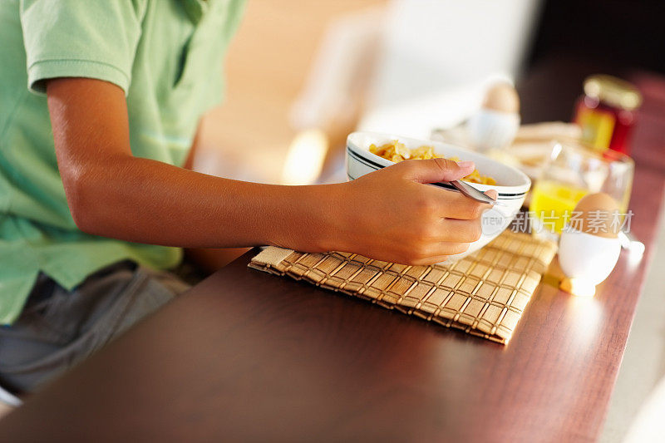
Q: Quick one: the glass jar with red lid nearer the lens than the white bowl?
A: Nope
Q: Quick one: the point at 425,245 nearer the lens than the drinking glass?
A: Yep
Q: Quick one: the point at 620,175 nearer the lens than the white egg cup at 587,259?
A: Nope
Q: Is distance camera to the woven bamboo placemat smaller than 1m?
A: Yep
Q: How far would I have to move to get from the white egg cup at 587,259 to the white bowl at 483,164 in a straight line?
A: Around 0.124m
